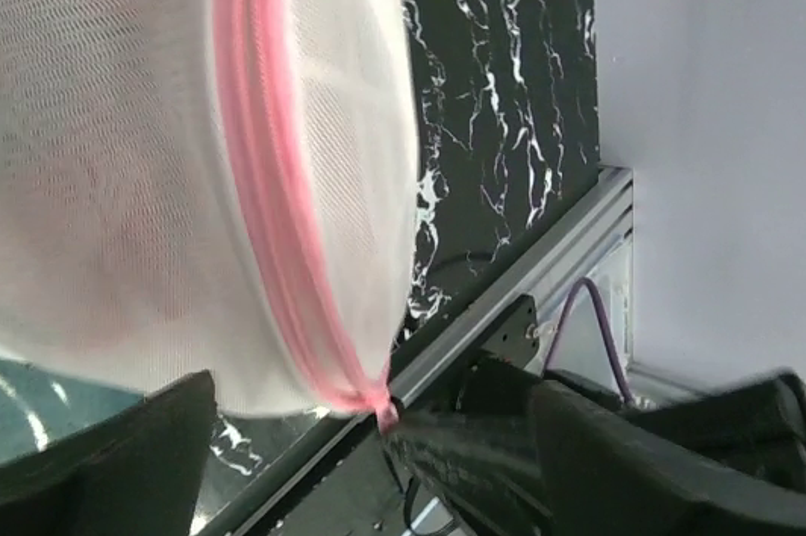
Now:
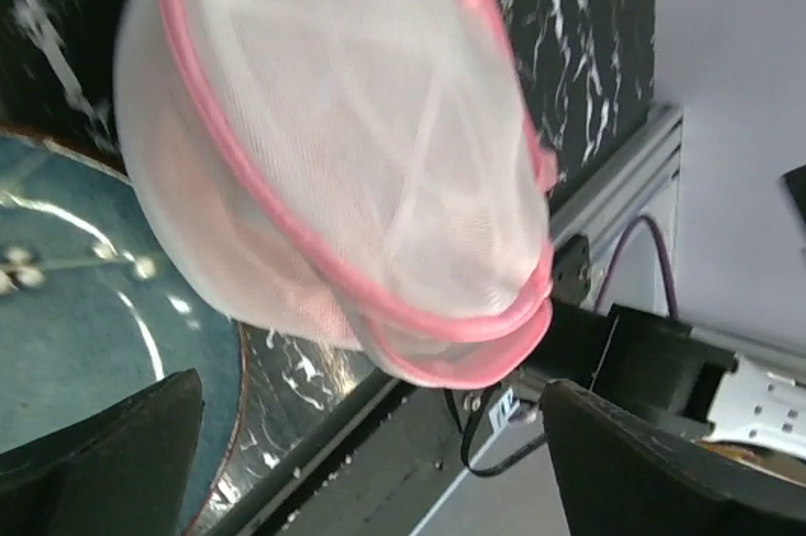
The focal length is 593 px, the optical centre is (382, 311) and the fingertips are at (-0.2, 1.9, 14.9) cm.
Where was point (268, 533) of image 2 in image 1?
out of view
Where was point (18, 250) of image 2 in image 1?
out of view
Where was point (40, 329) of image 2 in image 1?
out of view
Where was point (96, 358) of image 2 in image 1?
[0, 436]
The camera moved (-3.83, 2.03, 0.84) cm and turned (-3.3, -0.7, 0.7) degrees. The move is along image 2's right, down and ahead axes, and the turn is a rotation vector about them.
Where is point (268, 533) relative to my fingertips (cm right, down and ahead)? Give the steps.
Same point in image 1: out of view, so can't triangulate
Depth ~ 35.4 cm
Right of the camera = (x - centre x) * depth / focal length = (268 - 382) * 35.4 / 593 = -6.8 cm
Down from the camera = (y - centre y) * depth / focal length = (533 - 311) * 35.4 / 593 = 13.3 cm
Offset = (right, down, depth) - fingertips = (-6.8, 13.3, 35.4) - (-0.2, 1.9, 14.9) = (-6.6, 11.4, 20.5) cm
Between the fingers? no
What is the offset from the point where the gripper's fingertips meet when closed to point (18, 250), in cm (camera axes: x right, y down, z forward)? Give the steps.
Same point in image 1: out of view, so can't triangulate
Depth ~ 20.2 cm
Right of the camera = (x - centre x) * depth / focal length = (18 - 382) * 20.2 / 593 = -12.4 cm
Down from the camera = (y - centre y) * depth / focal length = (250 - 311) * 20.2 / 593 = -2.1 cm
Offset = (right, down, depth) - fingertips = (-12.4, -2.1, 20.2) - (-0.2, 1.9, 14.9) = (-12.2, -4.0, 5.3) cm
Between the fingers? no
